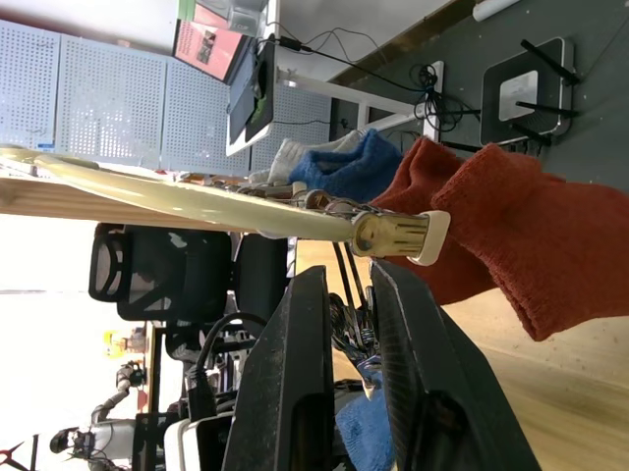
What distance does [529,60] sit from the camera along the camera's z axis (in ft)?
3.255

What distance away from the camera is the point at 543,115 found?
0.962m

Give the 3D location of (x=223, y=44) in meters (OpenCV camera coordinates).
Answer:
(-0.278, -0.582, 1.166)

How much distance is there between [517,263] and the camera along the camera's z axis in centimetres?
13.6

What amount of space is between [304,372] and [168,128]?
5.204 ft

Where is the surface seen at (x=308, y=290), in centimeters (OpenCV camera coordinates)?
(-0.1, 1.2, 8.2)

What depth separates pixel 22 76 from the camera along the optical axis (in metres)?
1.274

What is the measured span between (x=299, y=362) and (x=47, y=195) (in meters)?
0.386

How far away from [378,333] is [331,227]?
0.096ft

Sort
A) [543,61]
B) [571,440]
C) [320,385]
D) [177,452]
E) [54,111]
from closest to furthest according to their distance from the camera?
[320,385] < [177,452] < [571,440] < [543,61] < [54,111]

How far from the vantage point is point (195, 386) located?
236mm

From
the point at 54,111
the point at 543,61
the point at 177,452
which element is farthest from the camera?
the point at 54,111

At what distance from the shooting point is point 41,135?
51.73 inches

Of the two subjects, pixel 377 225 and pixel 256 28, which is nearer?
pixel 377 225

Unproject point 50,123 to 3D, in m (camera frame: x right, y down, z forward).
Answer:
(-0.922, -0.387, 1.320)

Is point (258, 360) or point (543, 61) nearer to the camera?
point (258, 360)

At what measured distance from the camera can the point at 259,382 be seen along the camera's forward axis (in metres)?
0.065

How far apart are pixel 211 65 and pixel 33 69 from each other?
0.615 meters

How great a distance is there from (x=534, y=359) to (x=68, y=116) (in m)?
1.559

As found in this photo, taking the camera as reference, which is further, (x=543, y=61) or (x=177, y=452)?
(x=543, y=61)

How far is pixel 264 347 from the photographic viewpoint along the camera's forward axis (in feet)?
0.234

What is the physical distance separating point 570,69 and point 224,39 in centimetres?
95.0

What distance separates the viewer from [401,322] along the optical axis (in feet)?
0.242
